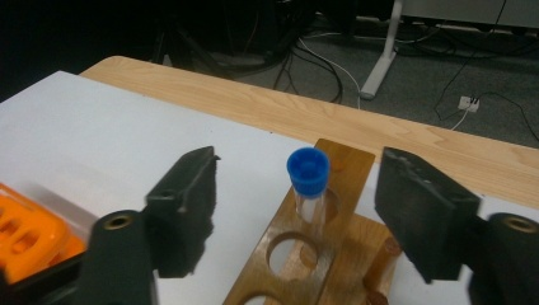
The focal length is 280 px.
the wooden stand at (324, 282) z-depth	11.8 centimeters
the blue cap at (308, 164) - width	1.5 centimeters
